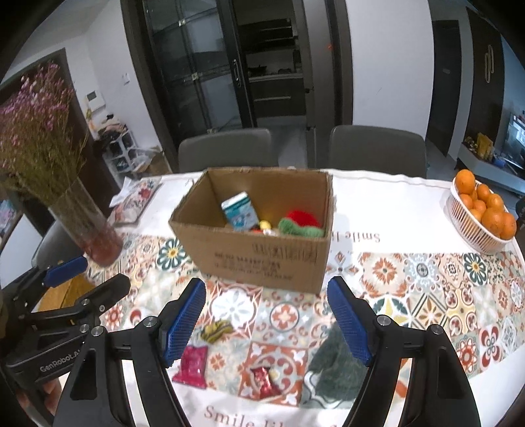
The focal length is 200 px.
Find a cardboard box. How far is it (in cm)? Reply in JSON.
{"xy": [262, 253], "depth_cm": 26.2}
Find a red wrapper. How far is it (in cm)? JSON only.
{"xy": [264, 381], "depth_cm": 22.5}
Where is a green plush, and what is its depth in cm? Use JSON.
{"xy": [300, 228], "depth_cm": 33.2}
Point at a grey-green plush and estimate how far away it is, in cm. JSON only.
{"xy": [335, 361], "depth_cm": 20.4}
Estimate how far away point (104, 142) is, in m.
1.267
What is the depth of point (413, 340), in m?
0.061
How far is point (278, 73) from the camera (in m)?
2.579
